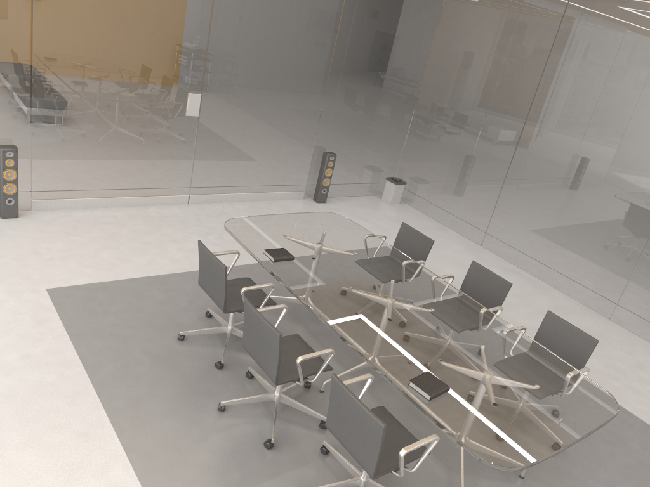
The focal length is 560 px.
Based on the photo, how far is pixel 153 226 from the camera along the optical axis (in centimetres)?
601

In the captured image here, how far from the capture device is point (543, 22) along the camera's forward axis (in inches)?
262

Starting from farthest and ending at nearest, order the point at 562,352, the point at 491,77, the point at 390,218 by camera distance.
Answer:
1. the point at 390,218
2. the point at 491,77
3. the point at 562,352

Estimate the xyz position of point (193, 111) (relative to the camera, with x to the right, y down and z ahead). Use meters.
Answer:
(-1.47, -1.47, 6.29)

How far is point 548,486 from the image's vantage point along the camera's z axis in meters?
3.70

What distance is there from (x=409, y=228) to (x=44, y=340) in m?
3.21

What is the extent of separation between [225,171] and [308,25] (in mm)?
2006

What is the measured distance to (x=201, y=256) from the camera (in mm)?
4100

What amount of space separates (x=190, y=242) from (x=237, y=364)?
2057 millimetres

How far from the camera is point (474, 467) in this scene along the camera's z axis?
371cm

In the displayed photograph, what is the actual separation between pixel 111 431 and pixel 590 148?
5650 mm

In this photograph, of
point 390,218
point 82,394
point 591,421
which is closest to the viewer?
point 591,421

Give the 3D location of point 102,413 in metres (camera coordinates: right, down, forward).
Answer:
(-1.37, 1.04, 3.46)

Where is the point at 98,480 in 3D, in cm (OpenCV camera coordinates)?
(-122, 127, 302)

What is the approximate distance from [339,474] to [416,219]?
513cm

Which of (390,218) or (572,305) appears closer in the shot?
(572,305)

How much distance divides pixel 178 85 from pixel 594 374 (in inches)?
199

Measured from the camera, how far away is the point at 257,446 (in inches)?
137

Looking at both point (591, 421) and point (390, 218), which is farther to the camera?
point (390, 218)

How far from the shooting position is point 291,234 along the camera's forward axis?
474 cm

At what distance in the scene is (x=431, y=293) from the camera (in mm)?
4286

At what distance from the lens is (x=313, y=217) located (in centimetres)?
522

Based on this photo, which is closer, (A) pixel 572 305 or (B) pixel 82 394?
(B) pixel 82 394
